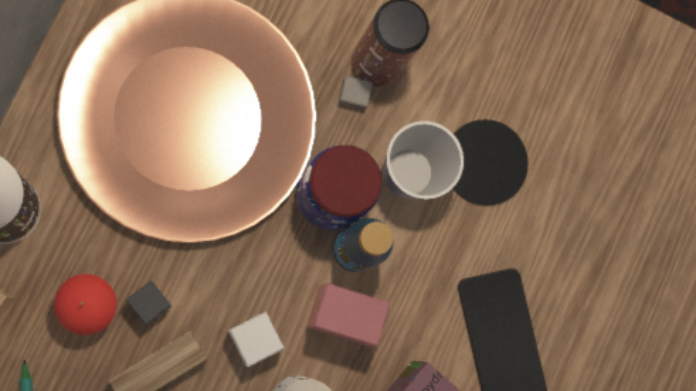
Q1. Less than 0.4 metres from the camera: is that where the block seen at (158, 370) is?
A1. nope

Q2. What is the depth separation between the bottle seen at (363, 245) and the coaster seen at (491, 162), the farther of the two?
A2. 0.158 metres

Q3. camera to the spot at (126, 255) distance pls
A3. 1.043 metres

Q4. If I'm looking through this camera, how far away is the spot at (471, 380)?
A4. 1.081 metres

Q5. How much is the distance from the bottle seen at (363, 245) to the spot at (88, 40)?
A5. 0.351 metres

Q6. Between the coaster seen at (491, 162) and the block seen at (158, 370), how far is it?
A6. 0.407 metres

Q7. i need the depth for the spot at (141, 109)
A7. 1.061 metres

